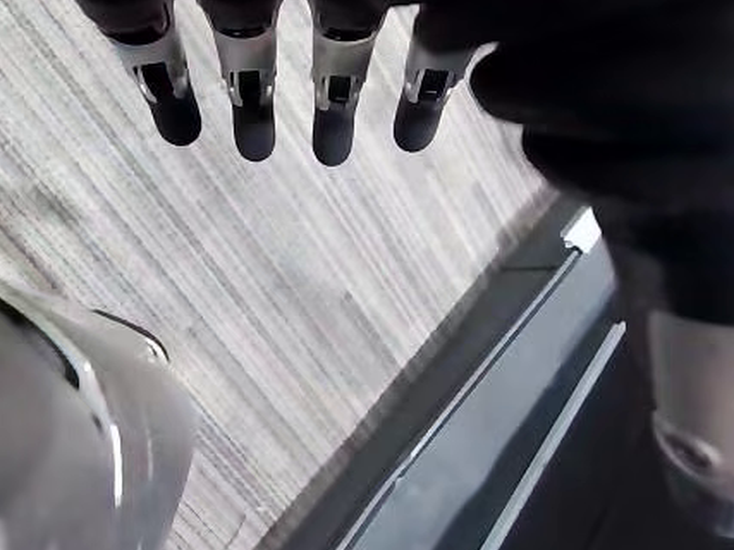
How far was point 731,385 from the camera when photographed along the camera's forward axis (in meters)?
0.09

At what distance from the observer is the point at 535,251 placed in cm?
89.6

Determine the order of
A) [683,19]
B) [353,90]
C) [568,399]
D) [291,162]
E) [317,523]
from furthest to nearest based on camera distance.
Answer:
[568,399], [291,162], [317,523], [353,90], [683,19]

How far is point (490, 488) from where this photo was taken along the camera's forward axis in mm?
679

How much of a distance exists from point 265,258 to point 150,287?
149mm

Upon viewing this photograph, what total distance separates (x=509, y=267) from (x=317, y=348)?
15.26 inches

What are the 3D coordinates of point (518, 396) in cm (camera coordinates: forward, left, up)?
(72.3, -20.1, -16.3)

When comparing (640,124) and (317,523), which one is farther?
(317,523)

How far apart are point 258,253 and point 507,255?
478mm

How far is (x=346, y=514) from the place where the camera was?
23.00 inches

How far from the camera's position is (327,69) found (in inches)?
5.52

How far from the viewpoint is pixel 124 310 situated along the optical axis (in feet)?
1.79

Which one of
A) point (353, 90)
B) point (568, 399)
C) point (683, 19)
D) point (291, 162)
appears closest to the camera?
point (683, 19)

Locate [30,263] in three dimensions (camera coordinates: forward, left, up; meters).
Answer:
(0.492, 0.338, 0.011)

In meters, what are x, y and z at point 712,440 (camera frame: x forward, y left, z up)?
(0.098, -0.060, -0.029)

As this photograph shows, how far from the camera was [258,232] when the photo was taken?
65.0 centimetres

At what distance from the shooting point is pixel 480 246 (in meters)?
0.90

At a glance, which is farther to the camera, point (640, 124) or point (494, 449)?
point (494, 449)

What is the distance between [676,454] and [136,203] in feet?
1.84

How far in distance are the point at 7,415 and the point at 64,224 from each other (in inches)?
18.99

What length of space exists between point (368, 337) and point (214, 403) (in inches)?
9.56

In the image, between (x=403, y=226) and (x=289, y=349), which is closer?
(x=289, y=349)

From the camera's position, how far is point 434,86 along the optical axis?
0.14 metres
